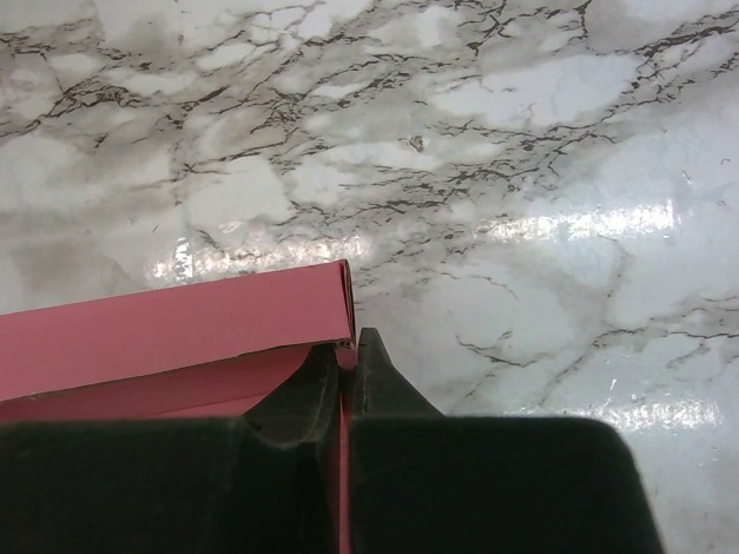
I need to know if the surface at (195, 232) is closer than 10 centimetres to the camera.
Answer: No.
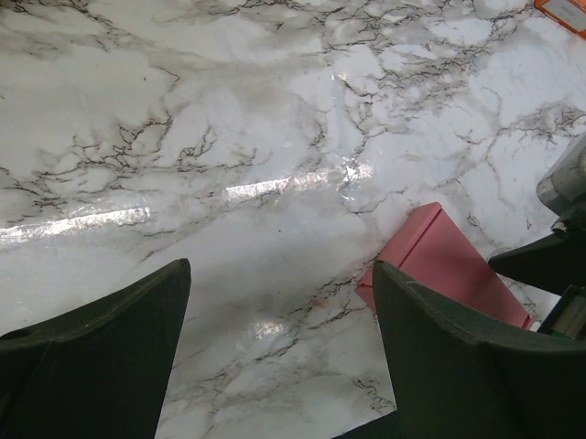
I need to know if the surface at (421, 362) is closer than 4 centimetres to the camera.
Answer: No.
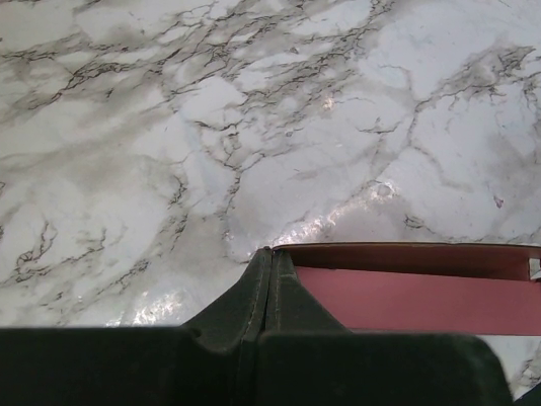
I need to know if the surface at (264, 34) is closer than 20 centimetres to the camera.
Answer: No.
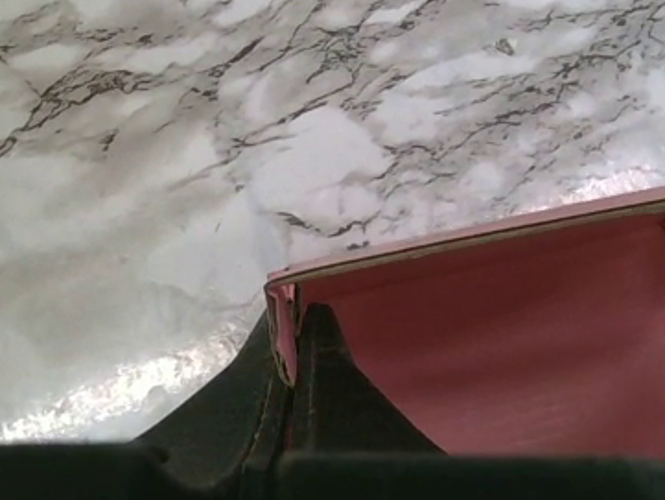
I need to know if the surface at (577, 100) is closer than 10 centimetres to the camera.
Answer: No.
